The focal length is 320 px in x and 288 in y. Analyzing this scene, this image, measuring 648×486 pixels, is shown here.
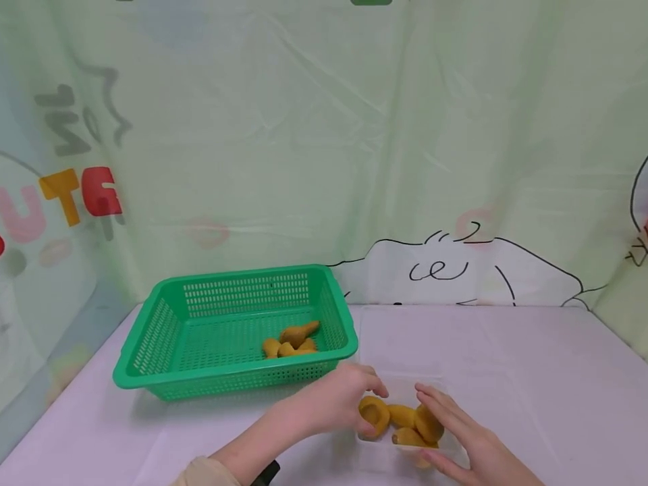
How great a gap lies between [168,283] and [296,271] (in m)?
0.252

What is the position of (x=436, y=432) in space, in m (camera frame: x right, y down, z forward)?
(0.148, 0.276, 0.423)

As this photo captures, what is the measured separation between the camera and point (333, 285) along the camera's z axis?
2.032 feet

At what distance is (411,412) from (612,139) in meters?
0.559

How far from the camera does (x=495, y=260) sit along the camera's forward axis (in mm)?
662

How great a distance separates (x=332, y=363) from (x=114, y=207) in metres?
0.507

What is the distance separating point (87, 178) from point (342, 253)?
1.559 feet

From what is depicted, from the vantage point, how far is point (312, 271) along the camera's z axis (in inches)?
26.74

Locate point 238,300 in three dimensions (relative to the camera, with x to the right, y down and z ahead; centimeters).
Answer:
(-17.9, 13.3, 67.8)

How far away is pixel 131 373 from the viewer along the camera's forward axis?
17.58 inches

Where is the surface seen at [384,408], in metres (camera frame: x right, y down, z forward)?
(0.088, 0.267, 0.471)

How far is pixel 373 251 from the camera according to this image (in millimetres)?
639

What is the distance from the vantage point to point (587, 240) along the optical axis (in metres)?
0.611

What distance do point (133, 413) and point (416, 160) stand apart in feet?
2.025

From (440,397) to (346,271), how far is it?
0.322m

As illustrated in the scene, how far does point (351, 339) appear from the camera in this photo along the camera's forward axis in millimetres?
493

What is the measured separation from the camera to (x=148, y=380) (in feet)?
1.441

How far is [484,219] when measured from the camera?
578 millimetres
